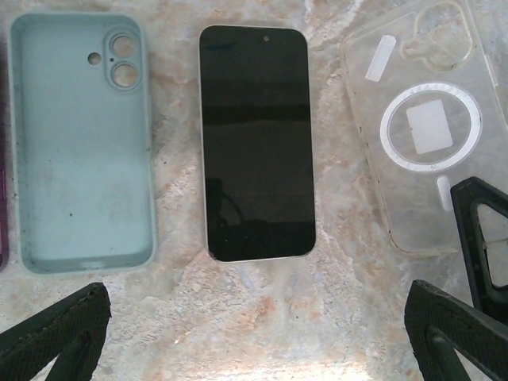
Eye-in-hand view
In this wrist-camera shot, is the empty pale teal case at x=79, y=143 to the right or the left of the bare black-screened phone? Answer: left
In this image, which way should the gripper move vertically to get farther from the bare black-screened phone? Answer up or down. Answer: down
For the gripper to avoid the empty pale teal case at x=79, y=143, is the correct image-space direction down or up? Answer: down
